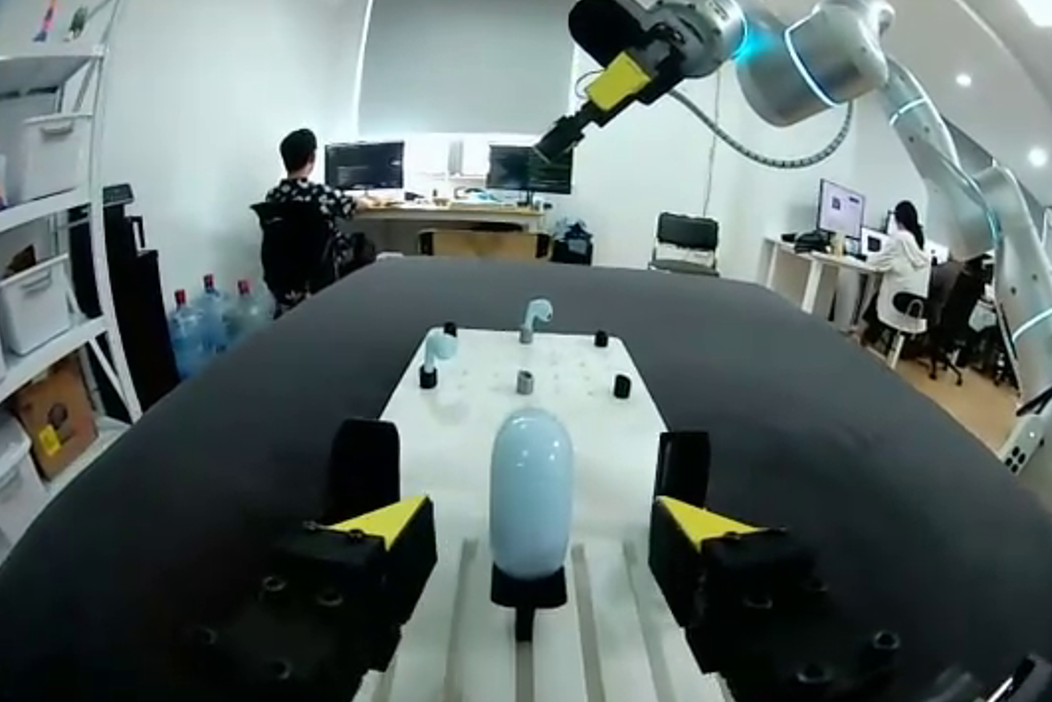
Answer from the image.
How wide does the earbud case measure? (in cm)
2.2
From this vantage point, how far off is the black stand? (in cm)
10.0
